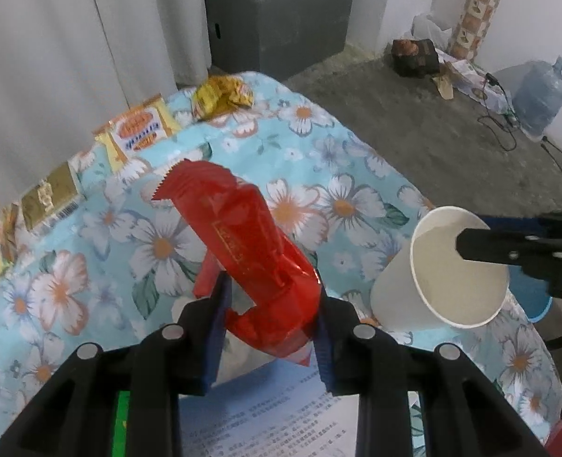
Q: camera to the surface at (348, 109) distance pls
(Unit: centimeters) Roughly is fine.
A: That's 100 cm.
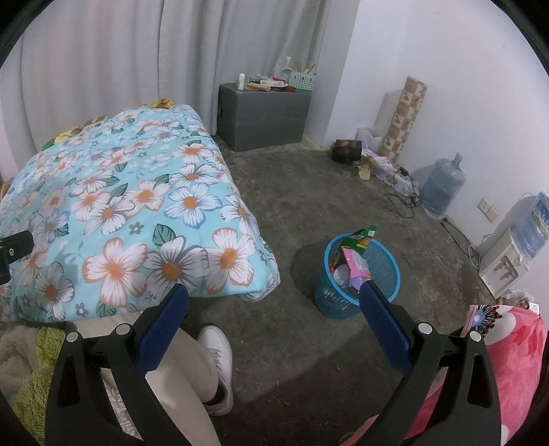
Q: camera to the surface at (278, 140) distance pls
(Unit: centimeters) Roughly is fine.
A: That's 140 cm.
